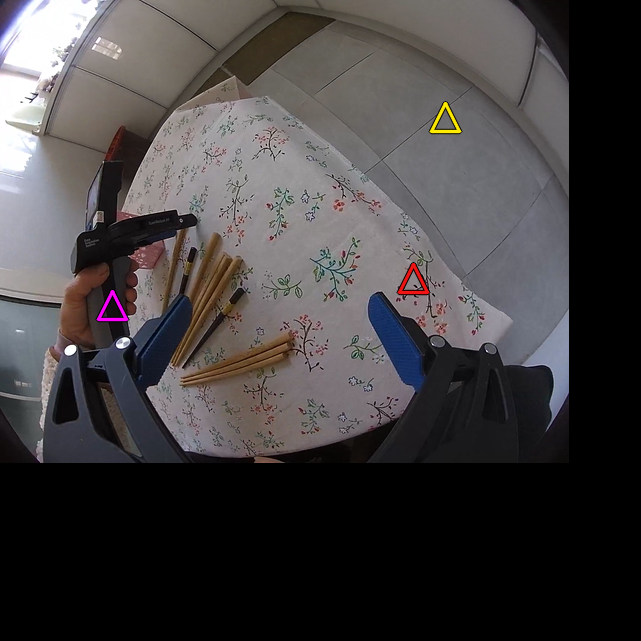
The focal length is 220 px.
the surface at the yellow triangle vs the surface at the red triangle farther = surface at the yellow triangle
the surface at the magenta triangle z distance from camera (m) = 0.17
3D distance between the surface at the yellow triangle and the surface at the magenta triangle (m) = 0.67
